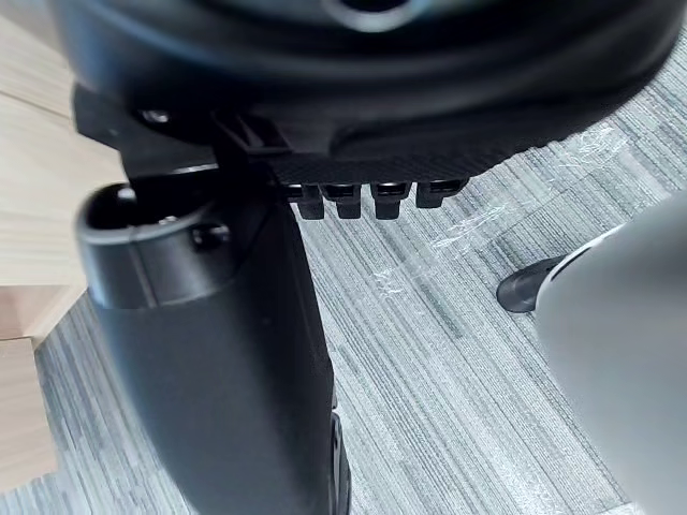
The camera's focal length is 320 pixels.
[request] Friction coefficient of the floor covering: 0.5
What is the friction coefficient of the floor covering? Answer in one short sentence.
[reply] The floor covering's friction coefficient is 0.5.
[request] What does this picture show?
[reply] A close view of black robot or gripper parts hangs over a grey striped floor covering, with pale wooden surfaces on the left and a smooth grey object on the right.
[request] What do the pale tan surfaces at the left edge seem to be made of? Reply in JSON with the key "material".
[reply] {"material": "wood"}
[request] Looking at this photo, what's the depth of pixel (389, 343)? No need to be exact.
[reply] 0.64 meters
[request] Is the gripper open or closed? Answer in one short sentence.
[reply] It isn't clear from this view whether the gripper is open or closed.
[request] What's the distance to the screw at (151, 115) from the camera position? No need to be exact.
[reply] 0.05 meters
